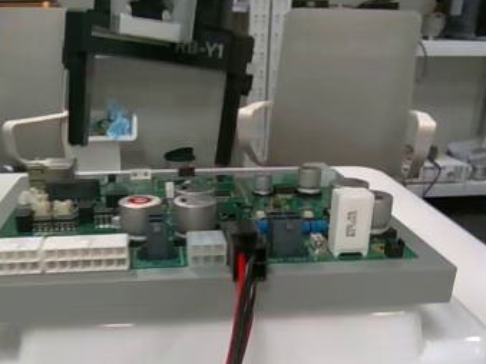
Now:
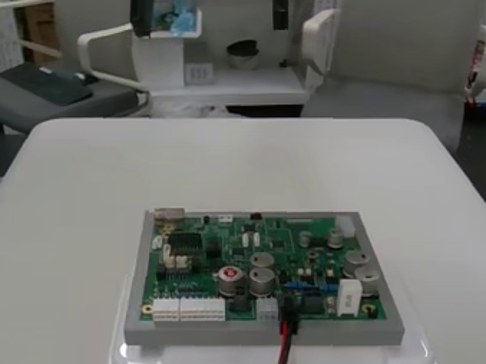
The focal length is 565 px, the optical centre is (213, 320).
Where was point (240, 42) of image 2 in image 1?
[177, 149]
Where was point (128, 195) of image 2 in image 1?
hidden
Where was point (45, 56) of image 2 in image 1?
out of view
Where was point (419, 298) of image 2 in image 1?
hidden
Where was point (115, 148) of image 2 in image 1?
hidden
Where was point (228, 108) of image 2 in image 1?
hidden
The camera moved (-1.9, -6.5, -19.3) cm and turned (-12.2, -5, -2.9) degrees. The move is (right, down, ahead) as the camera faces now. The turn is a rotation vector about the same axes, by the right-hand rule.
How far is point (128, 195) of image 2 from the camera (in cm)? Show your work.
Match in image 1: hidden, so can't triangulate
Depth: about 87.2 cm
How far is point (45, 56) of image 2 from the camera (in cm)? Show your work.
Match in image 1: out of view, so can't triangulate
Depth: about 219.0 cm
